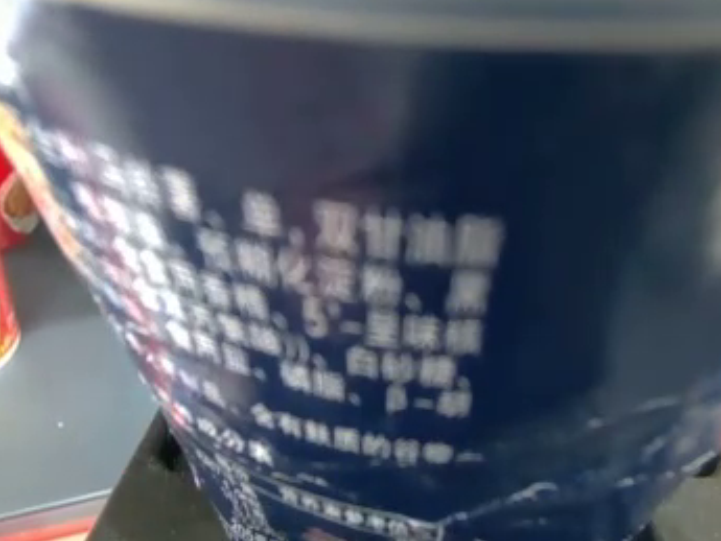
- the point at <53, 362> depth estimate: 35.8 centimetres
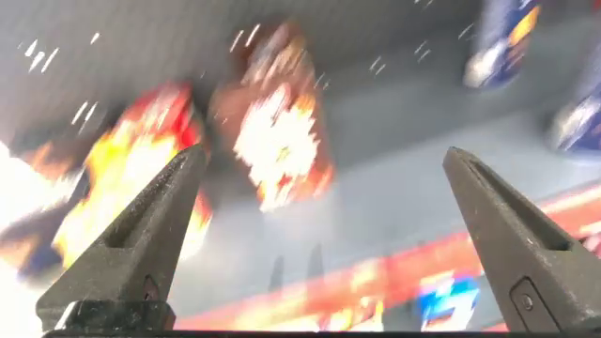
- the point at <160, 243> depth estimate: 8.2 centimetres
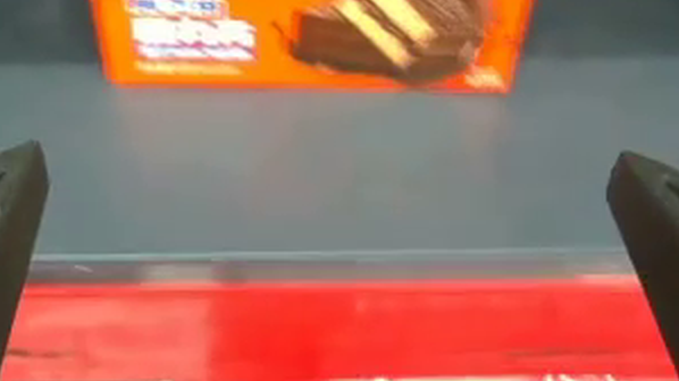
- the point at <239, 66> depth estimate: 32.1 centimetres
